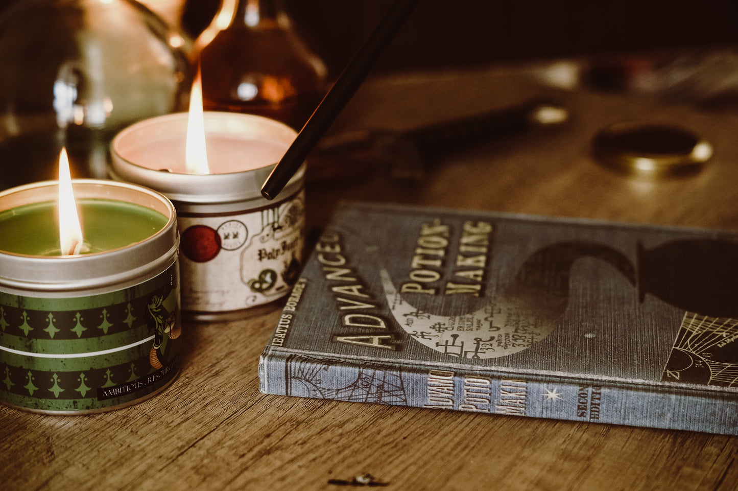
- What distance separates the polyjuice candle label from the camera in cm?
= 45.5
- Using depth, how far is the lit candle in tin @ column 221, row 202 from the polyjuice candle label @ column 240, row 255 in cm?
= 2.5
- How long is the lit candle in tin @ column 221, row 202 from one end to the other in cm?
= 8.5
